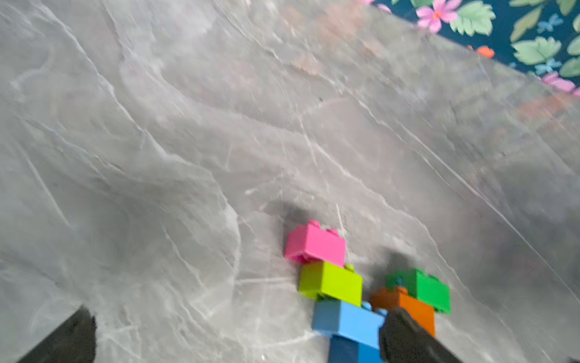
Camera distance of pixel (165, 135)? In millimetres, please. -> 216 millimetres
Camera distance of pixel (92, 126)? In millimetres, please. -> 192 millimetres
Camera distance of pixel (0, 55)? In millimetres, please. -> 175 millimetres
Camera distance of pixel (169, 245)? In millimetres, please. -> 194 millimetres
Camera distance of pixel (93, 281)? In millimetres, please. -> 167 millimetres
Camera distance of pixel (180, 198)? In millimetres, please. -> 207 millimetres
